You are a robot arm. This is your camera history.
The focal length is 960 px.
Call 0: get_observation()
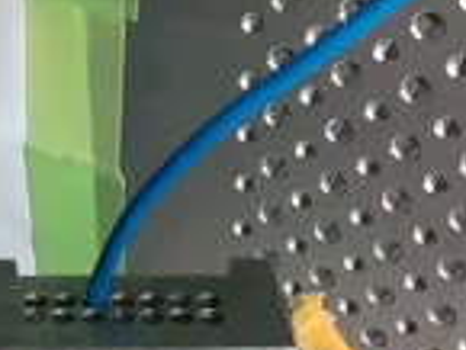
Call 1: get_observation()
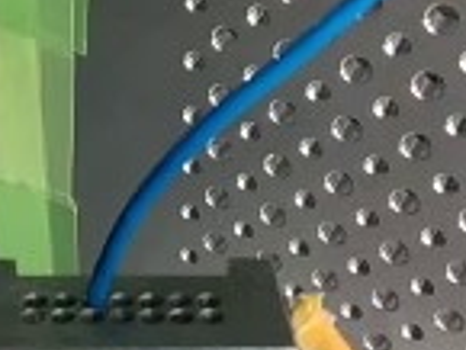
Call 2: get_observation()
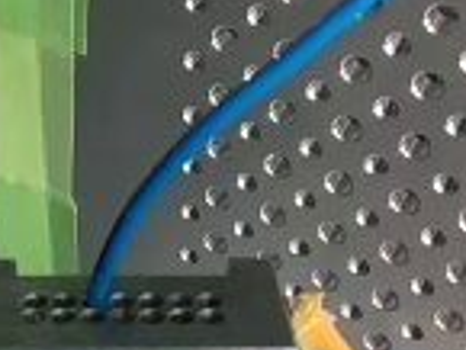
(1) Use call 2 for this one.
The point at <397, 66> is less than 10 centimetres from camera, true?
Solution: nope
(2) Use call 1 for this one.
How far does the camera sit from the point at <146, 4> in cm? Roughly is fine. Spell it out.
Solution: thirty centimetres
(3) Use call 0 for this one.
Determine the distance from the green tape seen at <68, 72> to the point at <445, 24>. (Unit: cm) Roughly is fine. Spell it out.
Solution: thirteen centimetres
